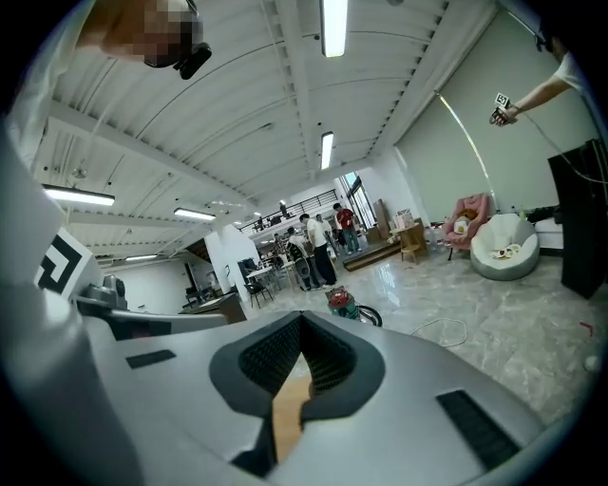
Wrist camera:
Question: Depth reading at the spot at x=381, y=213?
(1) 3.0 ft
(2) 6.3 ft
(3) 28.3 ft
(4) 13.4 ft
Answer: (4) 13.4 ft

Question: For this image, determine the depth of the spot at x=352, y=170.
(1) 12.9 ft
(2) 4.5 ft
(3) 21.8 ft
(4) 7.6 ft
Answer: (1) 12.9 ft

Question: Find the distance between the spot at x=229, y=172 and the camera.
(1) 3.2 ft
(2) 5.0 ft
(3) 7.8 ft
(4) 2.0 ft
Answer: (3) 7.8 ft

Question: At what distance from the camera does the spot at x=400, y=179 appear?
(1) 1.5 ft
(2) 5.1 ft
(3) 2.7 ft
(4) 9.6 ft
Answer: (4) 9.6 ft

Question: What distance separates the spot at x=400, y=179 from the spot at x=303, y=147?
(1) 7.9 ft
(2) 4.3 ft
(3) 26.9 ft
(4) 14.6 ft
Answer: (1) 7.9 ft

